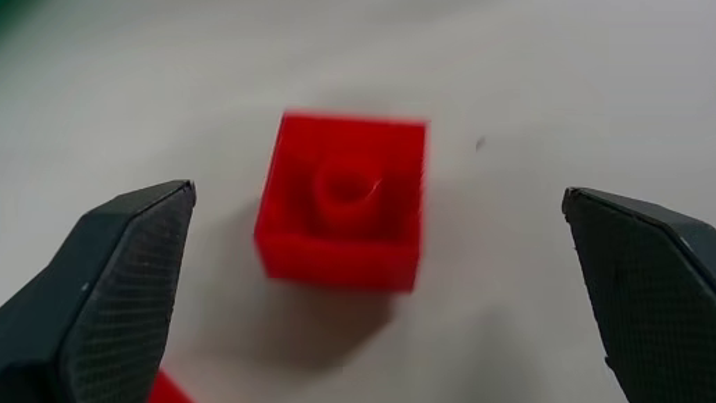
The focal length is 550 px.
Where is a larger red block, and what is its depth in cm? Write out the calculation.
Location: (343, 200)
Edges: (334, 286), (347, 115)
Apparent span = √((347 - 334)² + (286 - 115)²) = 171 px
True span ≈ 3.8 cm
Distance = focal length · true span / apparent span = 550 · 3.8 / 171 = 12.2 cm
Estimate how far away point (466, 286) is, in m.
0.123
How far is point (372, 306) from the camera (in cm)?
12.3
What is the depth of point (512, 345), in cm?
11.4
